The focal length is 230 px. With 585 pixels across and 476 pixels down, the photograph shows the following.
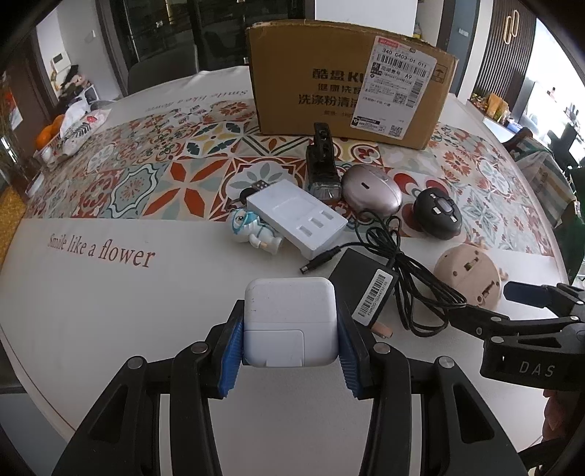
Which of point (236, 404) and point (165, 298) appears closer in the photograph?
point (236, 404)

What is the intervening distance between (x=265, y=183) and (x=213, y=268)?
10.0 centimetres

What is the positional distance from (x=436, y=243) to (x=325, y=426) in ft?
0.603

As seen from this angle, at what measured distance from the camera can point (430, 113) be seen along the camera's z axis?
19.2 centimetres

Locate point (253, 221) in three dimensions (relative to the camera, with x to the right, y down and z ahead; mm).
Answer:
(-28, -21, 171)

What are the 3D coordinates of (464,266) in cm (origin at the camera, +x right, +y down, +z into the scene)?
(13.4, 1.3, 13.5)

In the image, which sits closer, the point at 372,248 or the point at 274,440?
the point at 274,440

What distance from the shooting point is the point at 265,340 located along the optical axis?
9.2cm

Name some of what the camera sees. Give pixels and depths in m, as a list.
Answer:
- white USB hub [296, 218]: 0.176 m
- small figurine [251, 229]: 0.171 m
- black power adapter [366, 289]: 0.135 m
- white charger cube [291, 324]: 0.095 m
- grey mouse [371, 194]: 0.180 m
- cardboard box [347, 79]: 0.181 m

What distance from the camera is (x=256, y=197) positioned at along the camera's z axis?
18.5cm

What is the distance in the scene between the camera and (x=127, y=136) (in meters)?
0.327

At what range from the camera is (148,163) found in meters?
0.263

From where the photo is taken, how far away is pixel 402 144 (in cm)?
24.8

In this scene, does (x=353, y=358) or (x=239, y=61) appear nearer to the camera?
(x=353, y=358)

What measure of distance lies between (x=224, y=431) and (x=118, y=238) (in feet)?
0.719

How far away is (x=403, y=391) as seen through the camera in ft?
0.169

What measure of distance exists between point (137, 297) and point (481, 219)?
38.0 cm

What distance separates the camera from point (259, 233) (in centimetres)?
17.1
